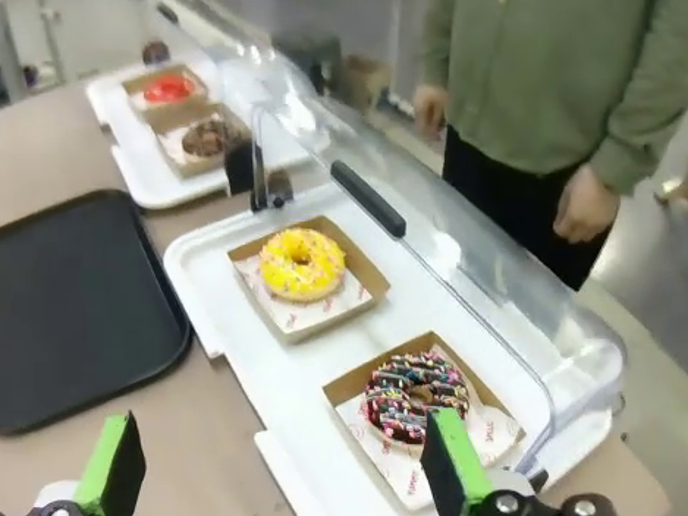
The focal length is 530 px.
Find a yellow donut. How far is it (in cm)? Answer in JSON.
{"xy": [301, 260], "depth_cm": 57.4}
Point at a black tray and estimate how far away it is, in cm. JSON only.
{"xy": [75, 318], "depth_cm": 55.8}
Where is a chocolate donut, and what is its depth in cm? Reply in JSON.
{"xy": [411, 384], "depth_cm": 46.2}
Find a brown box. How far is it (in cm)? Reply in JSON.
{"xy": [317, 317], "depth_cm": 53.7}
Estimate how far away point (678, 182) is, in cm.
183.2
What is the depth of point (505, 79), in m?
0.612
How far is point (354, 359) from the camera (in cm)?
50.7
